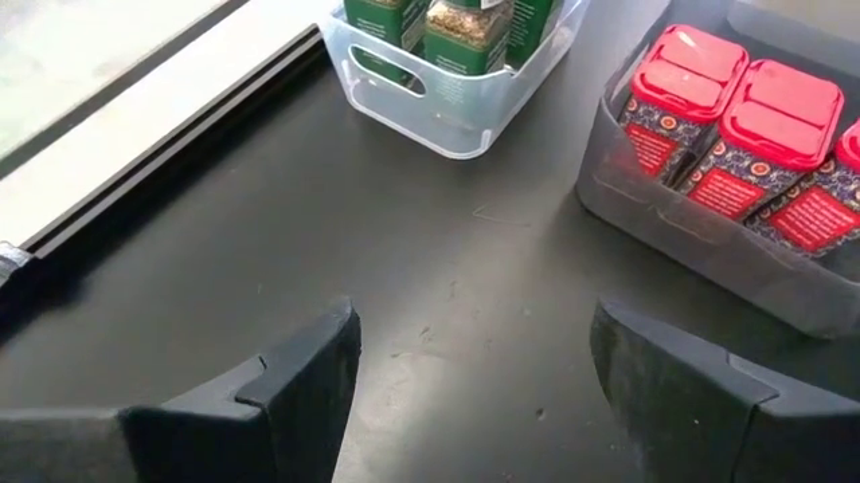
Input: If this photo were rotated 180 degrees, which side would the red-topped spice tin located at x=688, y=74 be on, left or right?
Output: left
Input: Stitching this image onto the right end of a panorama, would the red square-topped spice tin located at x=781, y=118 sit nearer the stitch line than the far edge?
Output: no
